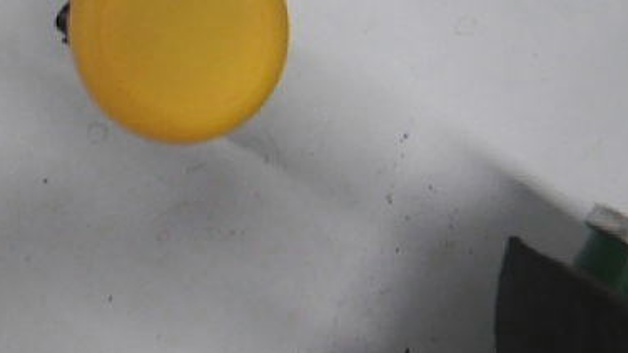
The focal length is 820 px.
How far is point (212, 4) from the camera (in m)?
0.141
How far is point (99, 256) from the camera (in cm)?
21.9
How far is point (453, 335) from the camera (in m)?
0.237
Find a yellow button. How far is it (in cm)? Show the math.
Position in the image: (179, 22)
Edge pixels: (70, 30), (288, 30)
Apparent span = 288 - 70 = 218 px
True span: about 3.8 cm
Depth = focal length * true span / apparent span = 820 * 3.8 / 218 = 14.3 cm
